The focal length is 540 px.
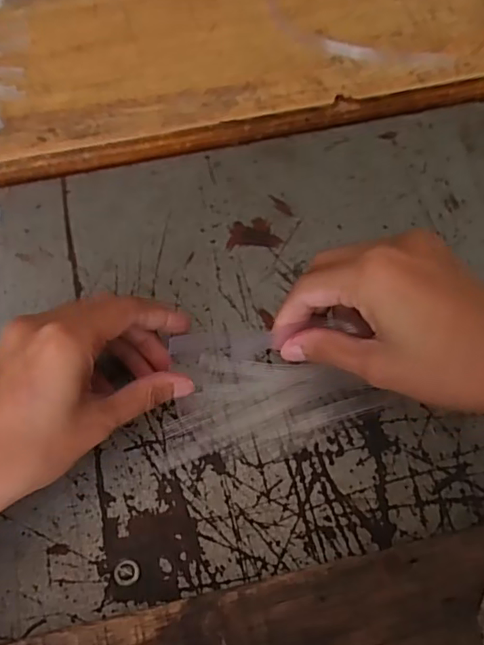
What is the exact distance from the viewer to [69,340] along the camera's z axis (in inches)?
9.05

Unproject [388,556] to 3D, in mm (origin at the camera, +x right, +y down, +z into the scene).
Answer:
(56, 90, 197)

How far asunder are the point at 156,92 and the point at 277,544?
0.297 metres

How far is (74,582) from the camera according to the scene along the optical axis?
0.242 metres

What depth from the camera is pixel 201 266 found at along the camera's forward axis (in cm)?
32.8

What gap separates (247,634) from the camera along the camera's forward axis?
18.6 centimetres

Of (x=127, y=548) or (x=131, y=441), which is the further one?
(x=131, y=441)

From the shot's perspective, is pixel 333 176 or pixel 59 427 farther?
pixel 333 176

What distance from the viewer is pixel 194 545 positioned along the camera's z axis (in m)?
0.248

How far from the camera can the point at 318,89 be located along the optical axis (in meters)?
0.379

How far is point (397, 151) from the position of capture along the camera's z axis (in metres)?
0.367

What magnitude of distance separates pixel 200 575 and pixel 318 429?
9.3cm

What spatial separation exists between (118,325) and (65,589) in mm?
127

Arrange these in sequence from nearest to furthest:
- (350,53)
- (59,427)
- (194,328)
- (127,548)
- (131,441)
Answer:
(59,427)
(127,548)
(131,441)
(194,328)
(350,53)

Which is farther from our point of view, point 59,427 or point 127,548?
point 127,548

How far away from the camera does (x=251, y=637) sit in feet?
0.610

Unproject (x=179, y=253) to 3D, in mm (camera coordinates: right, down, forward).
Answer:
(-37, -39, 334)

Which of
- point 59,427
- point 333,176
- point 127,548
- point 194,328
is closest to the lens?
point 59,427

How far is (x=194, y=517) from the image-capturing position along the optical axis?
0.255 metres

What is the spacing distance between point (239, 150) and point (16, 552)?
0.897 ft

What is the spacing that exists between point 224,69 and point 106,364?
223 millimetres

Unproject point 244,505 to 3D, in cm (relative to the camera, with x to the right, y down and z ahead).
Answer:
(0.1, 9.1, 25.7)

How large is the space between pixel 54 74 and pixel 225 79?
114 mm
